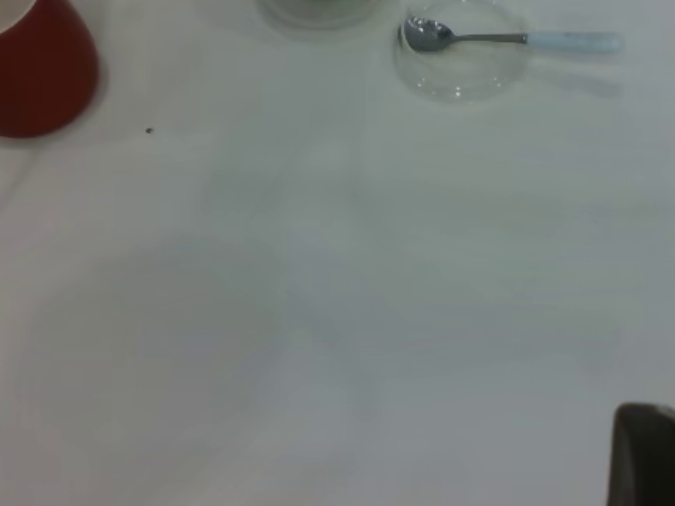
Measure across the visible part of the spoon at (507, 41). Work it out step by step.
Real size ≈ 13.4 cm
Edge pixels: (404, 33), (617, 51)
Size in pixels = √((617 - 404)² + (51 - 33)²) = 214 px
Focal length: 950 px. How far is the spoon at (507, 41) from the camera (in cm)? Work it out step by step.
Distance = focal length × real size / size in pixels = 950 × 13.4 / 214 = 59.5 cm
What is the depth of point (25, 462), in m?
0.483
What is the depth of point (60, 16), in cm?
55.5
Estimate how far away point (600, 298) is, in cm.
50.8
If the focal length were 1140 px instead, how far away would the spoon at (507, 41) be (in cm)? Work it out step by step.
Distance = focal length × real size / size in pixels = 1140 × 13.4 / 214 = 71.4 cm
